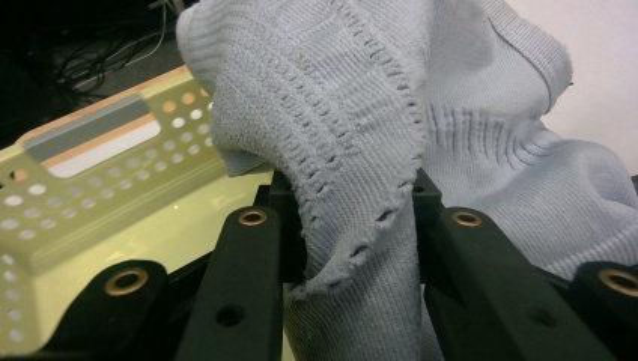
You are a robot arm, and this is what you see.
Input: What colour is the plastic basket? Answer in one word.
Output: Yellow
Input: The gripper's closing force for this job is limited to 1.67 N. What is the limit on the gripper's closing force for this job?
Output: The closing force is limited to 1.67 N.
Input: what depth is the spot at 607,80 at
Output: 32.7 cm
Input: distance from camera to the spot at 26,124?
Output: 120.5 cm
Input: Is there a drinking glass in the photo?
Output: No, there is no drinking glass in view.
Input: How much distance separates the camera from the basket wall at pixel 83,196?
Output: 24.8 cm
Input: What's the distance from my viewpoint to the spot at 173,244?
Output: 25.4 cm
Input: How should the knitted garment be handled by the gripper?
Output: Hold it gently and avoid snagging the jaws in the small holes of the knit.
